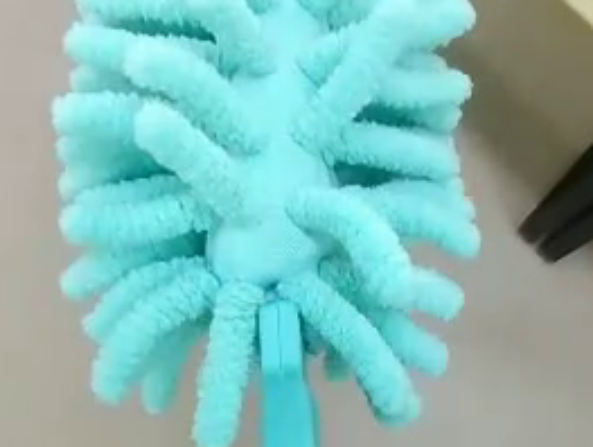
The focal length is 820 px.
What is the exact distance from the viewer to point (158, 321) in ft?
0.393

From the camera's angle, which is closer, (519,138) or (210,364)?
(210,364)

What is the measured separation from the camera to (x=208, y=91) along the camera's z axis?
11.2 cm

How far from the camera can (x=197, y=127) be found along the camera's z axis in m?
0.115

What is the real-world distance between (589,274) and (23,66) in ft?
1.064

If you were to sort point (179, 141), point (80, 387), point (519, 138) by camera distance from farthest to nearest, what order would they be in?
point (519, 138) > point (80, 387) > point (179, 141)

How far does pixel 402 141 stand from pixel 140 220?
4.2 cm

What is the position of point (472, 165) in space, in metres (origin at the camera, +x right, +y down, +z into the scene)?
(0.094, -0.032, 0.430)

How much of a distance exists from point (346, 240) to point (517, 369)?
1.037ft

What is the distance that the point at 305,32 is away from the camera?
0.404 feet

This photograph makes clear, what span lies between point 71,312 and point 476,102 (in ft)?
0.794

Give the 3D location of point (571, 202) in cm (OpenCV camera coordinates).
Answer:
(12.6, -1.2, 36.1)

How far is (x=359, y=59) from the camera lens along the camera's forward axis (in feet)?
0.384

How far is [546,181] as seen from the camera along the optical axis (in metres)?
0.433

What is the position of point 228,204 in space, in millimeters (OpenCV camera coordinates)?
(-9, -3, 114)

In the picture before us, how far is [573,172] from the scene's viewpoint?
1.428 feet

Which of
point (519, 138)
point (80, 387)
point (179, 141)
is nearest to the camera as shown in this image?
point (179, 141)

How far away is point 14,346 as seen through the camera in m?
0.385

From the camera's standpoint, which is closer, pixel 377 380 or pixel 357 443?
pixel 377 380

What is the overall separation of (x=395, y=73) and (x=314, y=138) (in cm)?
1.7

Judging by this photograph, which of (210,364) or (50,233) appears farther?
(50,233)

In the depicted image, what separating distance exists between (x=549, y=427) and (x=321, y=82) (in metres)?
0.328

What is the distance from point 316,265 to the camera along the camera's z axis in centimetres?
12.0
